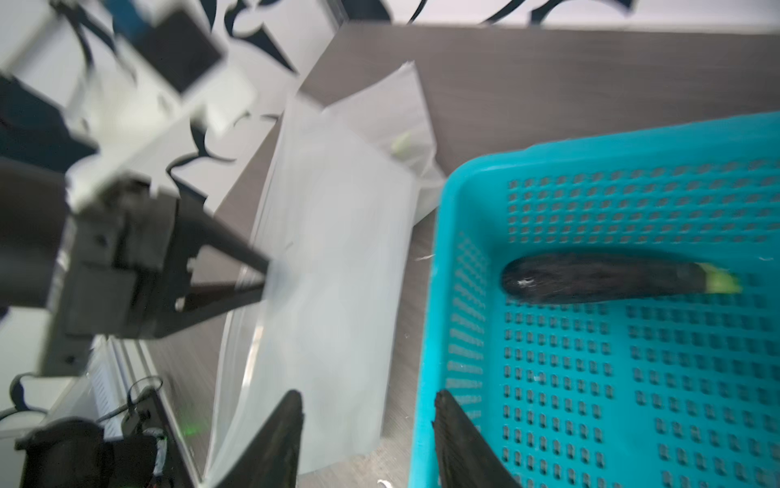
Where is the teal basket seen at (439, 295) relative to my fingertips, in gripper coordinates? right 42 mm / down 24 mm / forward 91 mm
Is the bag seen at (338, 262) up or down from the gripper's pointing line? down
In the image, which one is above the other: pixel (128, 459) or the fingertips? the fingertips
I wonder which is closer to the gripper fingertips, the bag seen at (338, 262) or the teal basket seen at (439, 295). the teal basket
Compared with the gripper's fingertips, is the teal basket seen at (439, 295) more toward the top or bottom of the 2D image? top
